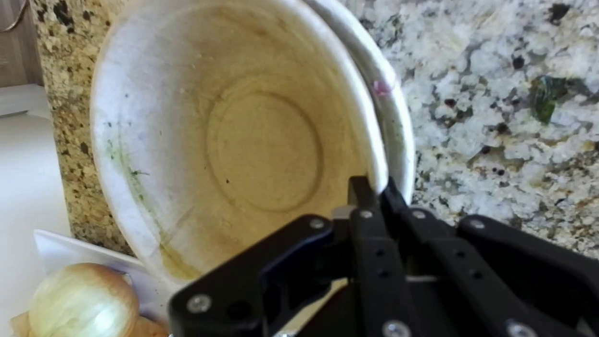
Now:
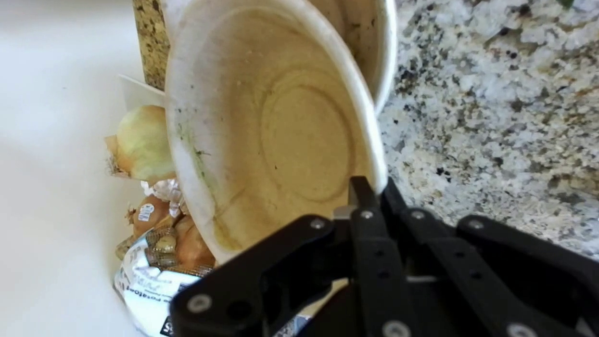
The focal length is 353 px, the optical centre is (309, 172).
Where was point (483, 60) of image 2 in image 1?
[471, 180]
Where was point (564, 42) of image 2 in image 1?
[552, 156]
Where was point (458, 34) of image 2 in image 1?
[439, 156]
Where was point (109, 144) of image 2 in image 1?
[20, 324]
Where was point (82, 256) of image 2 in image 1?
out of view
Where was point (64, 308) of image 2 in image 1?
out of view
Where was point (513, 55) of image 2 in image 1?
[502, 172]
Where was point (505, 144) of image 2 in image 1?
hidden
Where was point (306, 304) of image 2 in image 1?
on the gripper
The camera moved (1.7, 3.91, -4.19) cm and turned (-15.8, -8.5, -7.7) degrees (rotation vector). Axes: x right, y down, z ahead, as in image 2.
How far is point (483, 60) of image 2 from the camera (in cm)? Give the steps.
In image 1: (471, 180)
Lens distortion: small
Without the rotation = (471, 180) rotated by (15.8, 8.5, 7.7) degrees = (549, 106)
Disparity in x = 549 - 483 = 66 px
Pixels from centre = 549 - 309 = 240 px
Depth = (focal length * move right - pixels from centre * move ahead) / disparity = (353 * 1.7 - 240 * (-4.19)) / 66 = (600.1 - (-1005.6)) / 66 = 1605.7 / 66 = 24.3 cm
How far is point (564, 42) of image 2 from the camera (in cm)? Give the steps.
In image 1: (552, 156)
Lens distortion: small
Without the rotation = (552, 156) rotated by (15.8, 8.5, 7.7) degrees = (659, 89)
Disparity in x = 659 - 564 = 95 px
Pixels from centre = 659 - 309 = 350 px
Depth = (focal length * move right - pixels from centre * move ahead) / disparity = (353 * 1.7 - 350 * (-4.19)) / 95 = (600.1 - (-1466.5)) / 95 = 2066.6 / 95 = 21.8 cm
